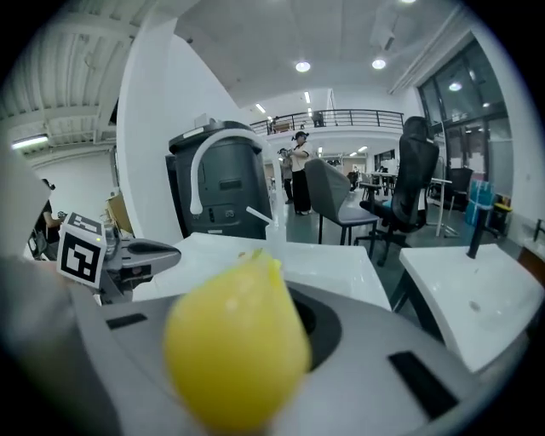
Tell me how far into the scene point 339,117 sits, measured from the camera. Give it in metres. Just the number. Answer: 4.15
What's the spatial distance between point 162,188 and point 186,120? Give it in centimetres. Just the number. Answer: 156
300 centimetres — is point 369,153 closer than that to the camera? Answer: No
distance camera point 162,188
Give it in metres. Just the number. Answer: 0.62
